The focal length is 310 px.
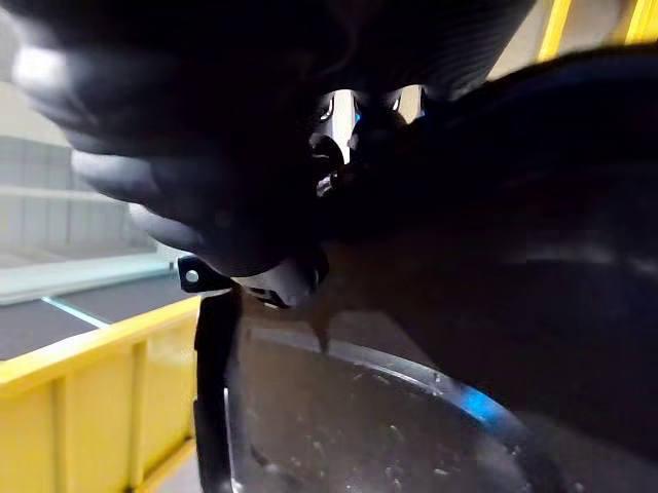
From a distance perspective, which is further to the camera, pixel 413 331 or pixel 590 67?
pixel 413 331

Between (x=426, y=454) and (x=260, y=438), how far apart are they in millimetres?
71

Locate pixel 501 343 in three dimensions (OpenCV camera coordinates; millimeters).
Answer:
(46, 22, 81)

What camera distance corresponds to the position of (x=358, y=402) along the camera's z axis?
10.4cm

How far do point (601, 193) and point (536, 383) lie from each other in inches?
1.88

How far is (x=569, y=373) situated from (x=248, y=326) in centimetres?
10.0

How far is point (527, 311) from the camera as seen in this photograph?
7.8 cm

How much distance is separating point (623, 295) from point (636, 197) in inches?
0.86

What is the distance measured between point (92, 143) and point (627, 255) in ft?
0.362

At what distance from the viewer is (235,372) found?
0.131 metres

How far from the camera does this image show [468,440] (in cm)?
8.8

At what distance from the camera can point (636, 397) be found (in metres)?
0.067

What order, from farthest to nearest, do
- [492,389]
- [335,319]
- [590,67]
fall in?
[335,319] > [492,389] > [590,67]

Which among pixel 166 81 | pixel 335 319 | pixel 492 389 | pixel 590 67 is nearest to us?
pixel 166 81

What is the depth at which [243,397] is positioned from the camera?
132 mm

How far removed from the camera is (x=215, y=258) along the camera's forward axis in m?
0.072

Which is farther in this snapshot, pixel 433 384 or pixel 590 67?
pixel 433 384

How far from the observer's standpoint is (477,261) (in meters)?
0.084

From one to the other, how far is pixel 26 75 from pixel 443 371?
0.104 metres

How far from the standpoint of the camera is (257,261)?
2.94 inches

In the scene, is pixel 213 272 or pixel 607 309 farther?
pixel 213 272

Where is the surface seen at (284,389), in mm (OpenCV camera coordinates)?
(-14, 51, 120)

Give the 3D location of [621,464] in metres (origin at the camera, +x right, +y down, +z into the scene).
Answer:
(0.069, 0.048, 0.070)
